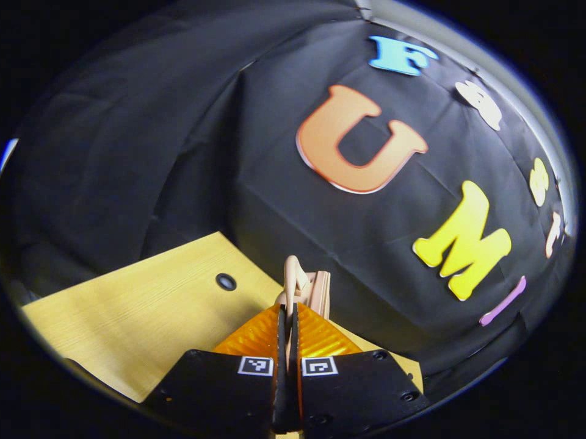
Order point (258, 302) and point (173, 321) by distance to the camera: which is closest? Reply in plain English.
Point (173, 321), it seems.
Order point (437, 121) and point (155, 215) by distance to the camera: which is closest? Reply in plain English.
Point (437, 121), it seems.
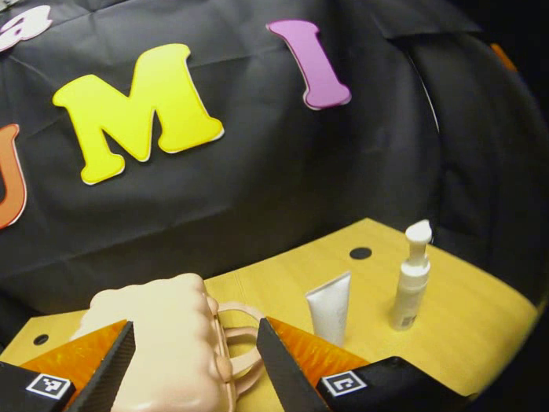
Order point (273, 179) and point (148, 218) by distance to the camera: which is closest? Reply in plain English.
Point (148, 218), it seems.
